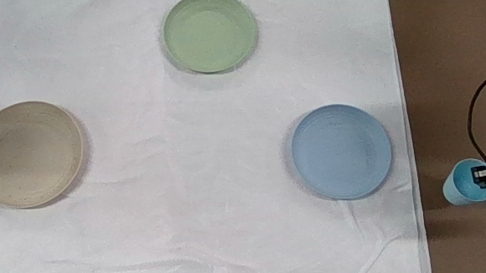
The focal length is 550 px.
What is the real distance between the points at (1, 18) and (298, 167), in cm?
73.3
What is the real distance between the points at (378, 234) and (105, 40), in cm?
69.6
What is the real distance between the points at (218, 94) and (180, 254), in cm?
34.2
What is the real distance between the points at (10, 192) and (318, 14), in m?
0.754
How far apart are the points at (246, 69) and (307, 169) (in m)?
0.257
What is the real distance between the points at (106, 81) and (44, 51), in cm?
15.9
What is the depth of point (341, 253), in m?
1.041
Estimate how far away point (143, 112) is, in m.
1.151
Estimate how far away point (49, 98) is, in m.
1.163
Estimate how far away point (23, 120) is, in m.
1.144
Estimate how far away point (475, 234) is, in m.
1.056
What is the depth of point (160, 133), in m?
1.129
